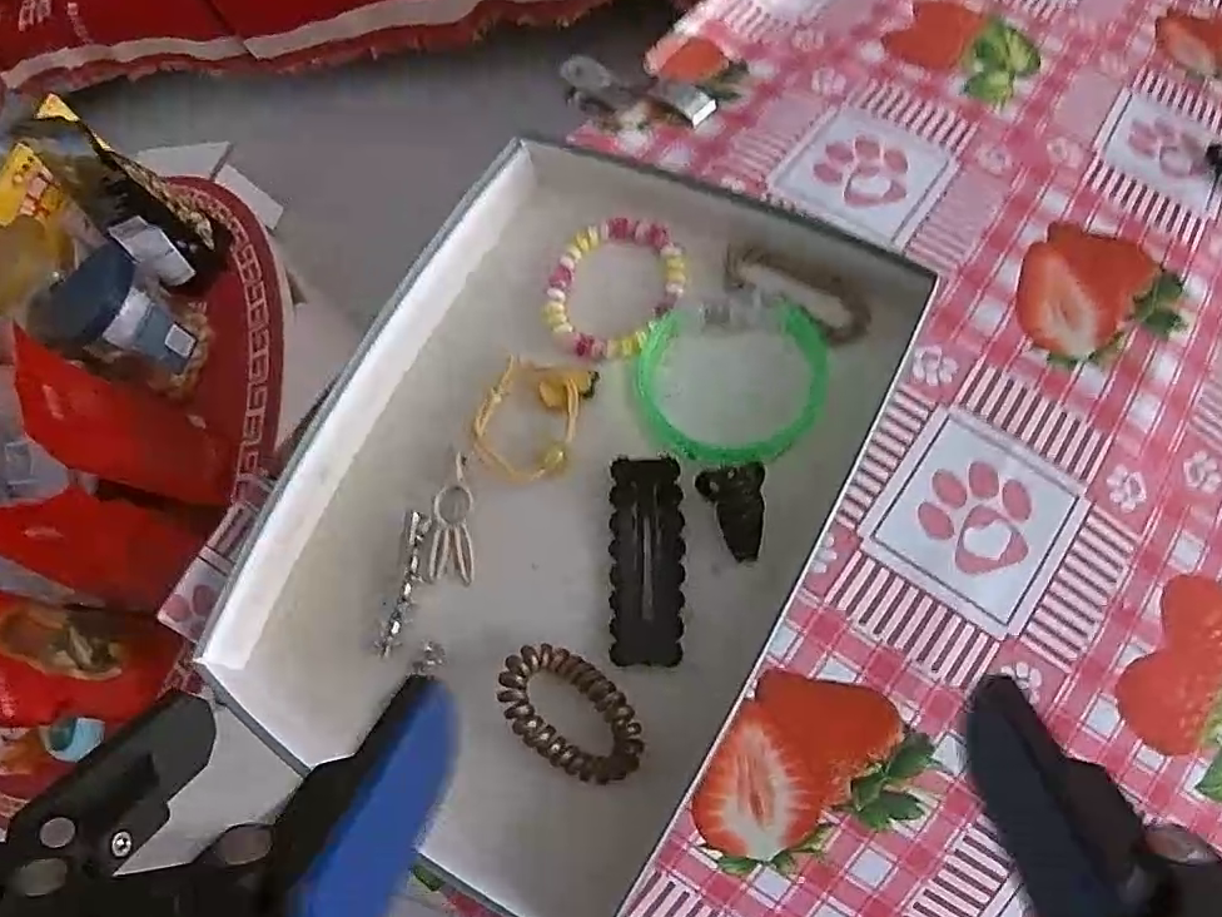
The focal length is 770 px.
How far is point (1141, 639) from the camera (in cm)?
27.0
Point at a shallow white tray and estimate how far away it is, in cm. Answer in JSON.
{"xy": [549, 848], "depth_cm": 26.9}
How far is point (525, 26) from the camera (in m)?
1.141
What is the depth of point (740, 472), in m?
0.293
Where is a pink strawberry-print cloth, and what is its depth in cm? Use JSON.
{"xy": [952, 68], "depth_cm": 36.5}
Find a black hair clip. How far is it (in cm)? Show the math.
Position in the image: (646, 497)
Opposite edges: (647, 459), (647, 664)
Size in pixels = 664 - 459 = 205 px
True size ≈ 7.9 cm
Distance from the camera = focal length * true size / size in pixels = 770 * 7.9 / 205 = 29.7 cm
